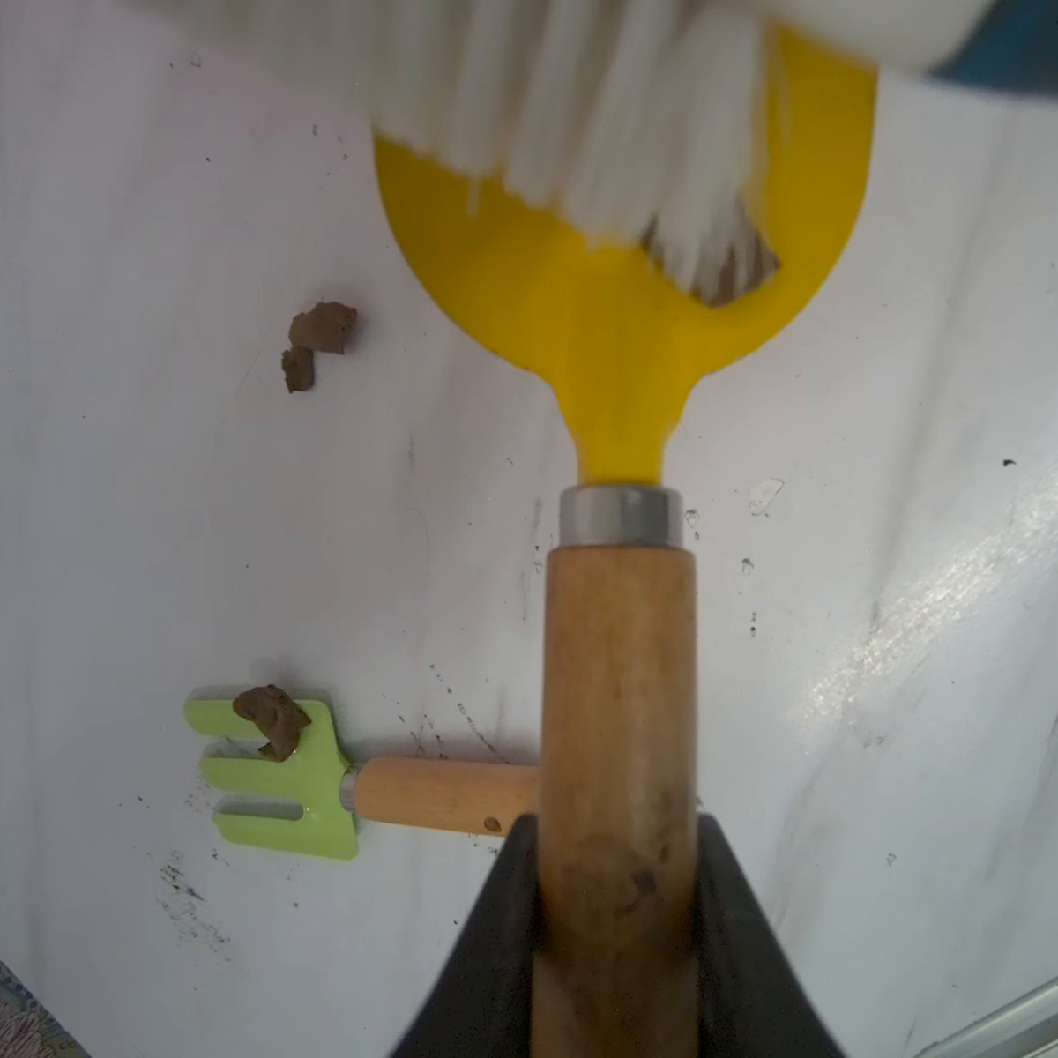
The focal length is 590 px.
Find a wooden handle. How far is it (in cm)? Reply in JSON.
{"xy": [620, 696], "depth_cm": 7.6}
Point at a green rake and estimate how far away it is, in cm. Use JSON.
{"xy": [280, 778], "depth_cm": 26.1}
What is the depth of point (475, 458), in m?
0.213
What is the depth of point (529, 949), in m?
0.072
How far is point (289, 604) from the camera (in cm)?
24.9
